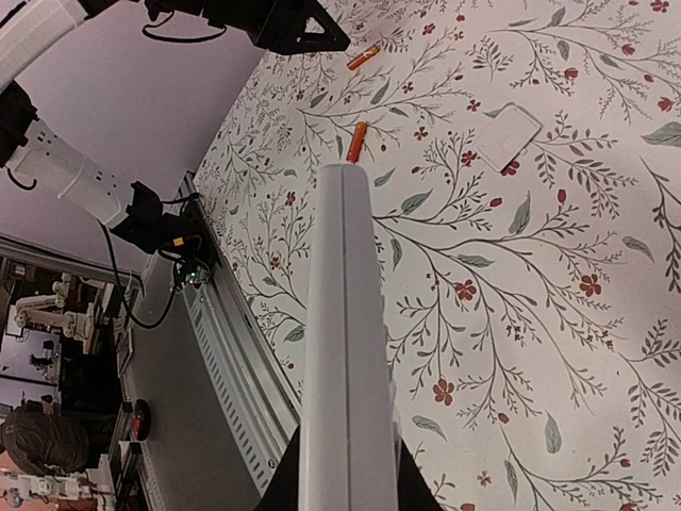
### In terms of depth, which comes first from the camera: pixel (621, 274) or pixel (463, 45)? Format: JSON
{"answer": "pixel (621, 274)"}

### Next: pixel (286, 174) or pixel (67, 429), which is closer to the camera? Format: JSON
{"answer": "pixel (286, 174)"}

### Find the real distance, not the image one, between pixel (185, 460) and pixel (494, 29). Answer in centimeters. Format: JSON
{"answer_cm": 68.7}

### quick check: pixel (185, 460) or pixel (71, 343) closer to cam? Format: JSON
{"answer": "pixel (185, 460)"}

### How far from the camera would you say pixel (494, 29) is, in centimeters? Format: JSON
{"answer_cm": 27.1}

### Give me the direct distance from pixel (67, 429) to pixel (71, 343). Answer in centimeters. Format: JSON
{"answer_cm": 140.4}

